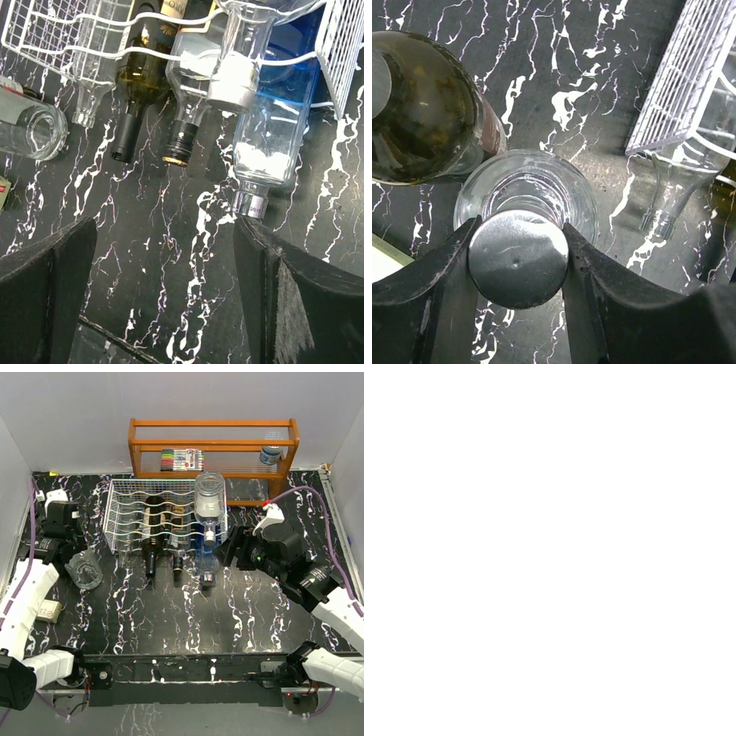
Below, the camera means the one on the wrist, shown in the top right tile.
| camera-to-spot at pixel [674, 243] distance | 34.3 centimeters. |
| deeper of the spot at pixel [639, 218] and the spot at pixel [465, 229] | The spot at pixel [639, 218]. |
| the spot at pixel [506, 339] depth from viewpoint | 33.5 centimeters. |
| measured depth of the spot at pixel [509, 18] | 33.4 centimeters. |
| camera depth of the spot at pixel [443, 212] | 33.1 centimeters. |
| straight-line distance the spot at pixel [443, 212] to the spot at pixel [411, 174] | 19.2 centimeters. |
